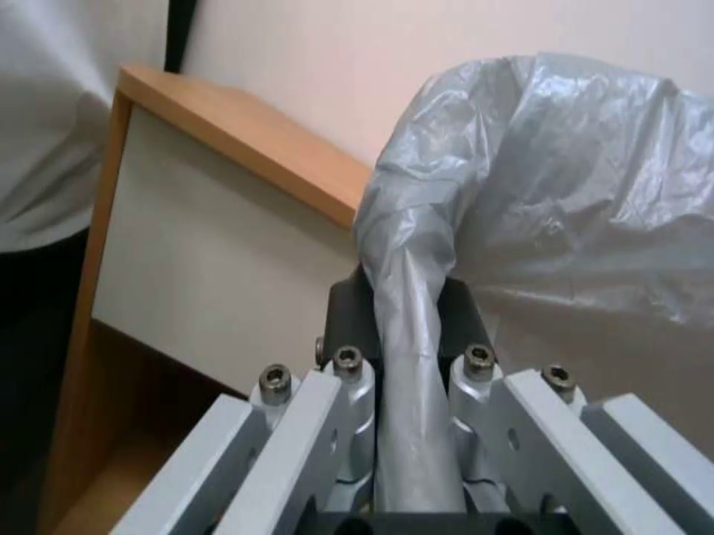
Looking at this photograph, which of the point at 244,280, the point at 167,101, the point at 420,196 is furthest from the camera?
the point at 244,280

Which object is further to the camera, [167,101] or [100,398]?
[100,398]

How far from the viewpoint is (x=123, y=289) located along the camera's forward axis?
30.4 centimetres

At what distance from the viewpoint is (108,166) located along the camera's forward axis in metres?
0.281

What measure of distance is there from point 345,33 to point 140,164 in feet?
1.280

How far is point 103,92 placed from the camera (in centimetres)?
34.7

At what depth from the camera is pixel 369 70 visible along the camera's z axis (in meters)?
0.582

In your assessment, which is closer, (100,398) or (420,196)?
(420,196)

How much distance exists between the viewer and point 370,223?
0.122 meters

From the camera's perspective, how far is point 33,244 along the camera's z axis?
315mm

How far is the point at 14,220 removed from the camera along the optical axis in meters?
0.294

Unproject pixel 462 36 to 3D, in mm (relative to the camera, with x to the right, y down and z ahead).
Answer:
(164, -274, 571)

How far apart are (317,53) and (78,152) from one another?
353mm

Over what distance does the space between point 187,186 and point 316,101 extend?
35.1 cm

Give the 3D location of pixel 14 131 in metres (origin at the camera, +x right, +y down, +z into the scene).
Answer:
(-0.262, -0.078, 0.274)

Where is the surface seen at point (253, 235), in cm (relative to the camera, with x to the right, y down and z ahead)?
(-8.4, -1.9, 29.2)

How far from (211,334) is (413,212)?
250 millimetres

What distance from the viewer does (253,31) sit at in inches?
22.36

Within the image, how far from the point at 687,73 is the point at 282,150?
66.9cm

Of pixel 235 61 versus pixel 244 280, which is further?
pixel 235 61

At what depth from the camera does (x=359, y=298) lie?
123 millimetres

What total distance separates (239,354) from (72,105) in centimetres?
22.0

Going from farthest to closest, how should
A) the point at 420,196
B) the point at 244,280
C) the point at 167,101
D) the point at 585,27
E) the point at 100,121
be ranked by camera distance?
the point at 585,27 > the point at 100,121 > the point at 244,280 > the point at 167,101 > the point at 420,196
